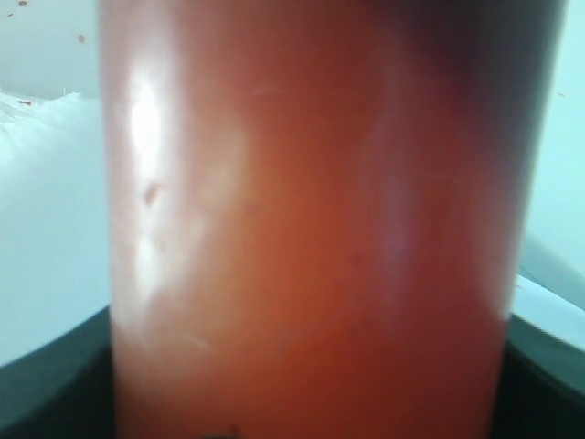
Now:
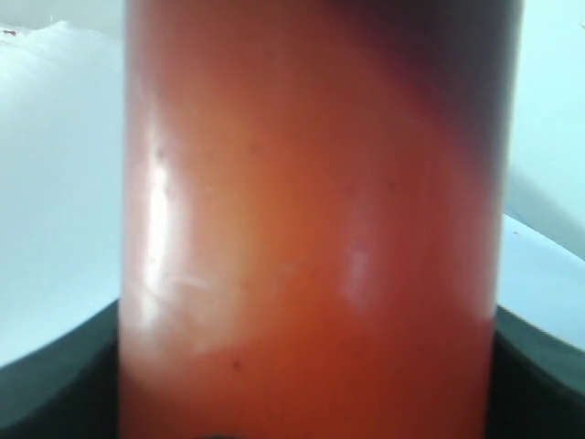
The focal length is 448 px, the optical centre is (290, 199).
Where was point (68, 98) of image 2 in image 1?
[77, 163]
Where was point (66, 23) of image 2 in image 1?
[78, 94]
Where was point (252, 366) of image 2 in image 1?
out of view
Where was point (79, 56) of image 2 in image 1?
[89, 124]
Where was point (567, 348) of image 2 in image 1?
on the gripper
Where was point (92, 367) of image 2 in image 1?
on the gripper
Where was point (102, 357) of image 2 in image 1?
on the gripper
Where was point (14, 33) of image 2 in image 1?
[28, 103]
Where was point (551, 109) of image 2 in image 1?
[540, 168]
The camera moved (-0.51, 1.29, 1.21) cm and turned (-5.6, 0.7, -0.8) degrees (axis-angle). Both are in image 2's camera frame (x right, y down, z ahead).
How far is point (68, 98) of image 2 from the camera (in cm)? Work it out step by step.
Match in image 1: (77, 163)
Lens distortion: small
Corrected for the turn = (77, 163) rotated by (5.6, -0.7, 0.8) degrees = (68, 115)
Disparity in y = 115 - 98 = 17 px
Pixels from centre = 115 - 199 = -84 px
Depth = (focal length × move down - pixels from centre × move ahead) / disparity = (448 × 1.29 - (-84) × 1.21) / 17 = (577.92 - (-101.64)) / 17 = 679.56 / 17 = 40.0 cm
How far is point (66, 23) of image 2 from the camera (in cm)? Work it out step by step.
Match in image 1: (78, 94)
Lens distortion: small
Corrected for the turn = (78, 94) rotated by (5.6, -0.7, 0.8) degrees = (67, 43)
Disparity in y = 43 - 23 = 20 px
Pixels from centre = 43 - 199 = -156 px
Depth = (focal length × move down - pixels from centre × move ahead) / disparity = (448 × 1.29 - (-156) × 1.21) / 20 = (577.92 - (-188.76)) / 20 = 766.68 / 20 = 38.3 cm
